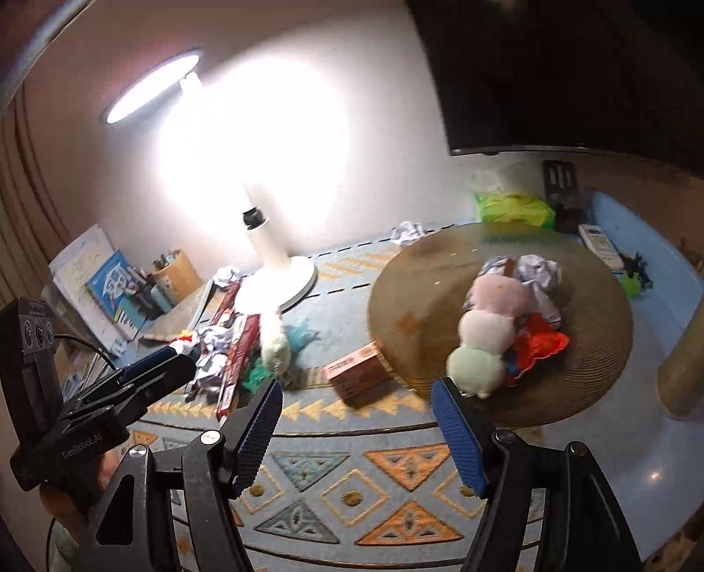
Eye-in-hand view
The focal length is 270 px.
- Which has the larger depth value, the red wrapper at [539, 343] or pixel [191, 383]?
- pixel [191, 383]
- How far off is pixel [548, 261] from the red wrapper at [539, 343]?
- about 10.0 cm
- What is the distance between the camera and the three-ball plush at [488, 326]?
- about 22.0 cm
